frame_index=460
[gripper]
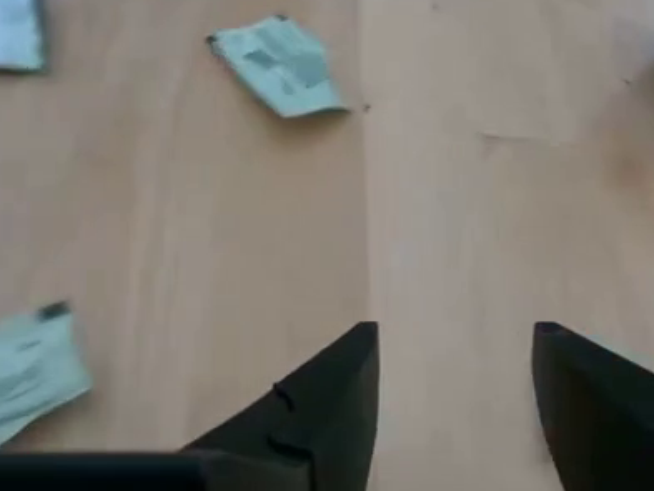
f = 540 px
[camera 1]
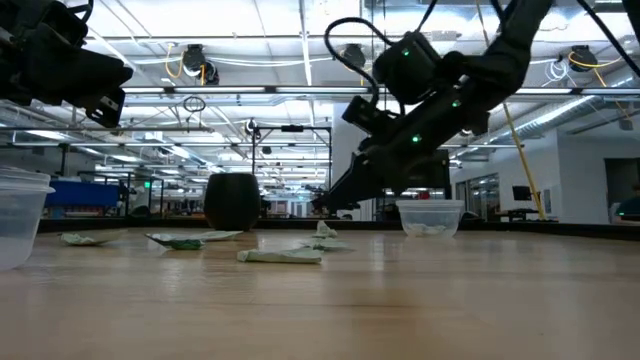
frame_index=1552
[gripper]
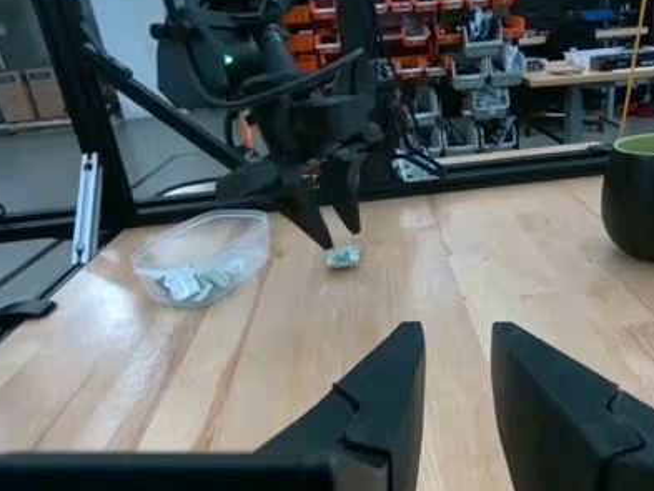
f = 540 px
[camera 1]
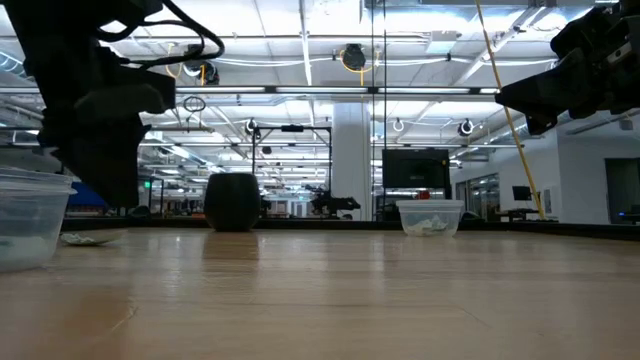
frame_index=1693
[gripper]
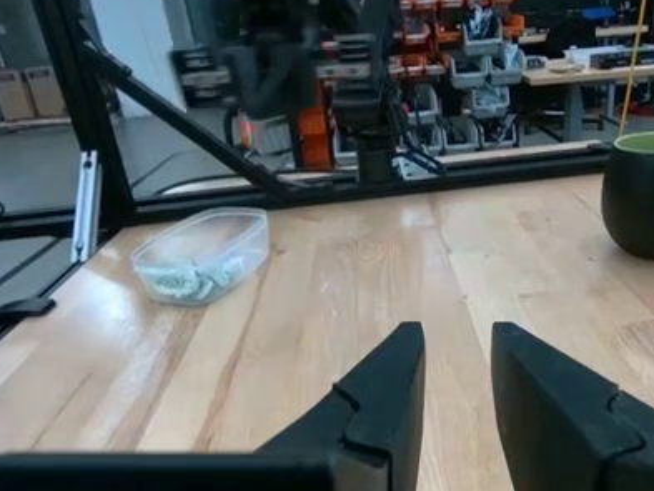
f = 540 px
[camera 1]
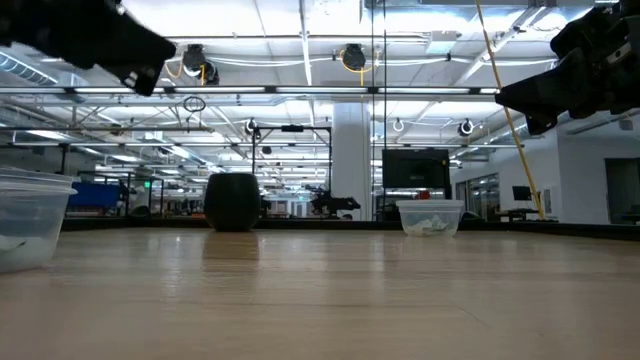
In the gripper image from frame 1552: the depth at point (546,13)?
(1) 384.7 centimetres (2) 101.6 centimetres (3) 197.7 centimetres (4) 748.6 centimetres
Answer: (1)
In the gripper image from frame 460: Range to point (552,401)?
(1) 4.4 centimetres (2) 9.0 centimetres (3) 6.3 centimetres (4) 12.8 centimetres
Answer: (2)
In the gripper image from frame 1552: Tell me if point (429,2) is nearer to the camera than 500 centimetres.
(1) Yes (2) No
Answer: (1)
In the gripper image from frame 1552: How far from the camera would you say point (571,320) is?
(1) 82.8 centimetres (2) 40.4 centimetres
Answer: (2)
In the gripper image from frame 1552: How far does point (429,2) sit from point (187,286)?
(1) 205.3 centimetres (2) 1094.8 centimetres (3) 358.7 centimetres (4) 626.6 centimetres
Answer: (1)
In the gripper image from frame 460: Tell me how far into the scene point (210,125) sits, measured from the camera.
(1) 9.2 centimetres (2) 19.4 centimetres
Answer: (2)
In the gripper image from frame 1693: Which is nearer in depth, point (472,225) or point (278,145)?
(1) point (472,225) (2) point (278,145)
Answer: (1)
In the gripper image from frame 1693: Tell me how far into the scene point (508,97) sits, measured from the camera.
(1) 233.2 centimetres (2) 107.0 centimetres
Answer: (1)
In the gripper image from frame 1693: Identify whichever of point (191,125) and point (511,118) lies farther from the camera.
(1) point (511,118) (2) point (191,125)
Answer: (1)
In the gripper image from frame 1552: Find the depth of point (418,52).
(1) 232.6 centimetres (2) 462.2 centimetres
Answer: (1)
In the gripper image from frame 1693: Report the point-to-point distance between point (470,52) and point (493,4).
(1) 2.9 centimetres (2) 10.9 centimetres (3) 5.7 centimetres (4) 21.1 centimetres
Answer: (4)
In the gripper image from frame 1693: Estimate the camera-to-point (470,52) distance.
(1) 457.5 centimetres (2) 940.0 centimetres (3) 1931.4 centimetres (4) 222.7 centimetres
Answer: (4)
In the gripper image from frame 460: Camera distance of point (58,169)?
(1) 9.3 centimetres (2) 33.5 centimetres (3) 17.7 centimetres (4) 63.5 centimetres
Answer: (3)
